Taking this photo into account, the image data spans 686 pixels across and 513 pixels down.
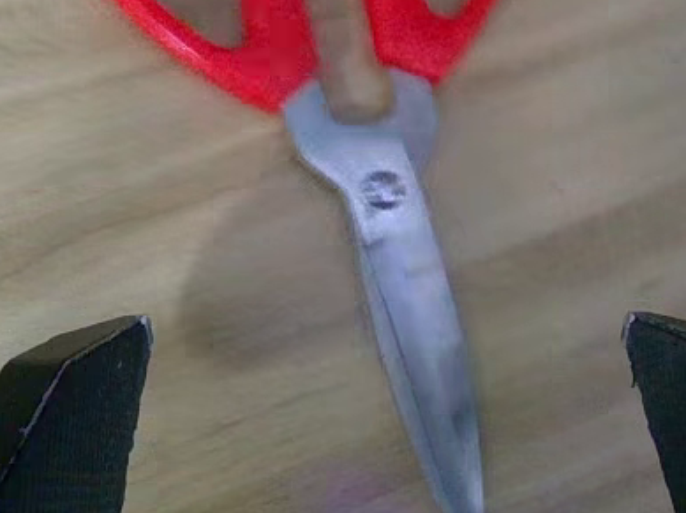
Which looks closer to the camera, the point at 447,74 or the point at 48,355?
the point at 48,355

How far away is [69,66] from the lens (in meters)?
0.115

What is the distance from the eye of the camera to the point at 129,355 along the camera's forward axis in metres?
0.092

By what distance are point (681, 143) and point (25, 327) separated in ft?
0.433

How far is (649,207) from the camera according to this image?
143mm

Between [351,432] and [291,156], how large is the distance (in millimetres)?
50

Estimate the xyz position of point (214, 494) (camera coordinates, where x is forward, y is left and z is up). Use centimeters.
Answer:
(11.2, 2.1, -3.9)

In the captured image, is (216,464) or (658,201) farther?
(658,201)

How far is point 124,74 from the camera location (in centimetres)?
11.8

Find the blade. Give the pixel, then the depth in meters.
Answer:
(417, 327), 0.120 meters

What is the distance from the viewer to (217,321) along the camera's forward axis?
0.381 feet

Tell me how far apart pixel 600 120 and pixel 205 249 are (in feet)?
0.273

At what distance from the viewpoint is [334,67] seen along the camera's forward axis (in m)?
0.127

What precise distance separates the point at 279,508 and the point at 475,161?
0.236 ft

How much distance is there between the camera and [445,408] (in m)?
0.120

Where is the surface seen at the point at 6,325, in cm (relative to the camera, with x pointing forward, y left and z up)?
(10.8, 5.3, -1.1)

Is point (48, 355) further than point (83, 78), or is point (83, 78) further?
point (83, 78)

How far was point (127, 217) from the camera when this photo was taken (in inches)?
4.52
